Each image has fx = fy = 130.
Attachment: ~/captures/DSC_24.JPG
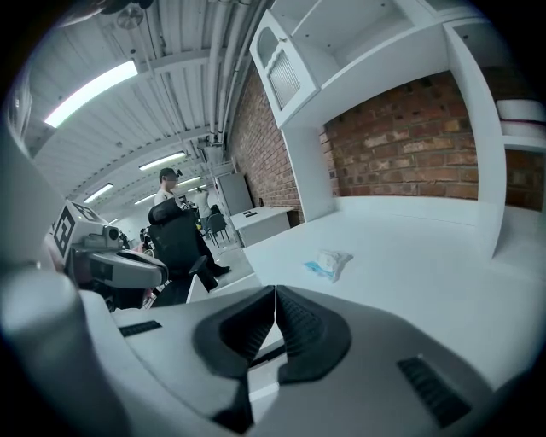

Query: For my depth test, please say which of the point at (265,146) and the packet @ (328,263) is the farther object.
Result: point at (265,146)
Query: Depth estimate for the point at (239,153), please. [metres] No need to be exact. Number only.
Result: 2.5
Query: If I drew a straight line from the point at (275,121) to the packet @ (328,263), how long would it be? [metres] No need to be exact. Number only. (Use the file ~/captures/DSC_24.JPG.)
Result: 1.3
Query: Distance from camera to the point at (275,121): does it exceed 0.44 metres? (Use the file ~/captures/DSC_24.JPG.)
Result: yep
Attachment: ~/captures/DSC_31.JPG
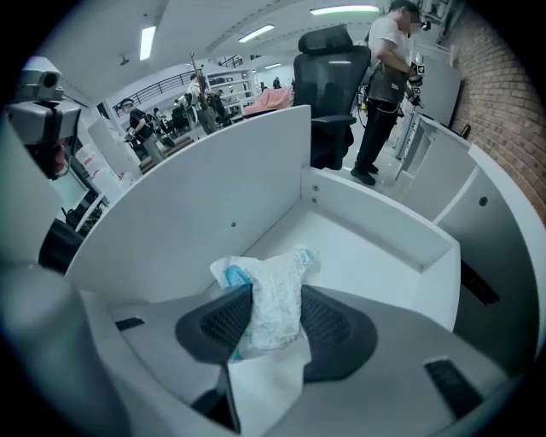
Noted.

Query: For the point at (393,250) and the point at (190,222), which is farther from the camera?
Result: point at (393,250)
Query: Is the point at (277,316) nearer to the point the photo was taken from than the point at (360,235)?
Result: yep
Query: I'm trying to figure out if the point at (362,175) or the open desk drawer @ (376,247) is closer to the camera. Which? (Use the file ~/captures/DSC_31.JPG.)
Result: open desk drawer @ (376,247)
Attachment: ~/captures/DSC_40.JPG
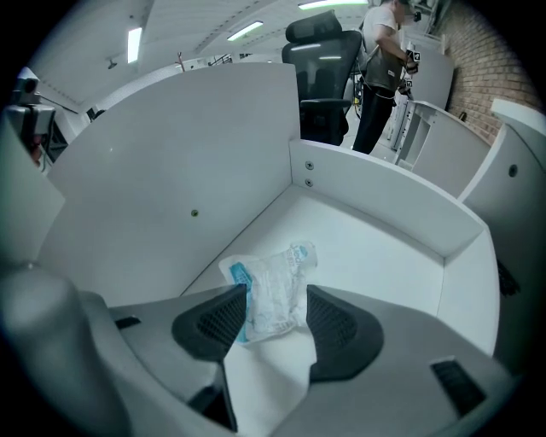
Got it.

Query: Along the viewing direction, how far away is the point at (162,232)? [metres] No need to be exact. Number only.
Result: 0.1
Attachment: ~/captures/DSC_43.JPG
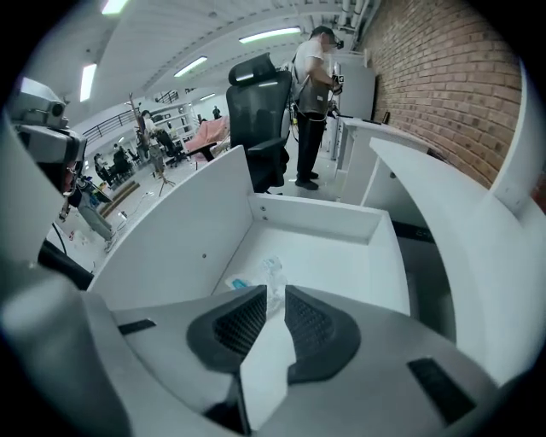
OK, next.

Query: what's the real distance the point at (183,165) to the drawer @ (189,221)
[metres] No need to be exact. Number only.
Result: 3.6
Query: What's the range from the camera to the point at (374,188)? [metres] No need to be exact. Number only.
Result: 0.2
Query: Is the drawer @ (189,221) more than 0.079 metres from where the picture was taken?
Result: yep
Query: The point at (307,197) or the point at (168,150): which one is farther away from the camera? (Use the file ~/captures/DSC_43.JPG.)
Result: point at (168,150)
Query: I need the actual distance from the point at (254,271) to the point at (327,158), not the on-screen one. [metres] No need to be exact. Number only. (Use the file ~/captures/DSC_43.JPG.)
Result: 2.3
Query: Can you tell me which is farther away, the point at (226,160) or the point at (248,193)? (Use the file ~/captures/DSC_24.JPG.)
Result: point at (226,160)
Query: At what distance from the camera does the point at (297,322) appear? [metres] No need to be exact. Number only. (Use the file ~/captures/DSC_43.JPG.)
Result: 0.1
